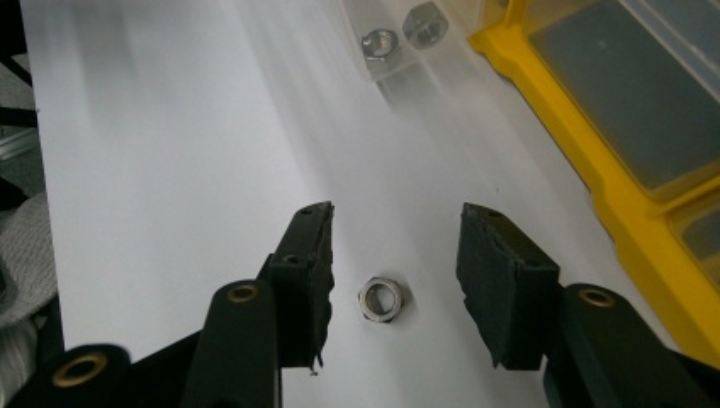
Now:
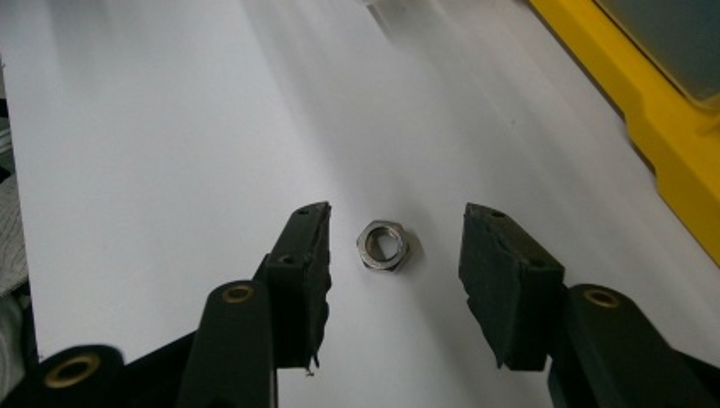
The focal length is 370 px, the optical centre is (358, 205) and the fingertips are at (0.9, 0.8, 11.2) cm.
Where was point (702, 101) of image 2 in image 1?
[650, 190]
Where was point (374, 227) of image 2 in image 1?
[373, 283]
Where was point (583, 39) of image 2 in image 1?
[558, 124]
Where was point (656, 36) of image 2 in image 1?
[614, 133]
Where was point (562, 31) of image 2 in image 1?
[541, 113]
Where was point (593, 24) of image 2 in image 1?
[566, 113]
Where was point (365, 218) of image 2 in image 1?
[366, 275]
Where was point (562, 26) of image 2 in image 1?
[541, 109]
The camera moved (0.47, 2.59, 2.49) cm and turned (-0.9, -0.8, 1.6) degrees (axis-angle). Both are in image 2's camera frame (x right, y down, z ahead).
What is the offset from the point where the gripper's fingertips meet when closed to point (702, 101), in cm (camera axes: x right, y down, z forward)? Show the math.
Match in image 1: (650, 190)
Lens distortion: small
With the camera's turn undone = (650, 190) rotated by (0.9, 0.8, -1.6) degrees = (658, 176)
Shift in y = 176 − 101 = 75 px
Pixels from centre = 176 − 205 = -29 px
Depth = (focal length × move down − pixels from centre × move ahead) / shift = (370 × 2.59 − (-29) × 2.49) / 75 = (958.3 − (-72.21)) / 75 = 1030.51 / 75 = 13.7 cm
Right of the camera = (x − centre x) × depth / focal length = (702 − 358) × 13.7 / 370 = 12.7 cm
Down from the camera = (y − centre y) × depth / focal length = (101 − 205) × 13.7 / 370 = -3.9 cm
From the fingertips = (right, down, depth) − fingertips = (12.7, -3.9, 13.7) − (0.9, 0.8, 11.2) = (11.8, -4.7, 2.5) cm
Between the fingers? no
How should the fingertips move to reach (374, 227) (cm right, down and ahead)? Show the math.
Match in image 1: (373, 283)
Lens distortion: small
With the camera's turn undone = (373, 283) rotated by (0.9, 0.8, -1.6) degrees = (380, 276)
Shift in y = 276 − 227 = 49 px
Pixels from centre = 276 − 205 = 71 px
Depth = (focal length × move down − pixels from centre × move ahead) / shift = (370 × 2.59 − 71 × 2.49) / 49 = (958.3 − 176.79) / 49 = 781.51 / 49 = 15.9 cm
Right of the camera = (x − centre x) × depth / focal length = (374 − 358) × 15.9 / 370 = 0.7 cm
Down from the camera = (y − centre y) × depth / focal length = (227 − 205) × 15.9 / 370 = 0.9 cm
From the fingertips = (right, down, depth) − fingertips = (0.7, 0.9, 15.9) − (0.9, 0.8, 11.2) = (-0.2, 0.1, 4.7) cm
Between the fingers? no
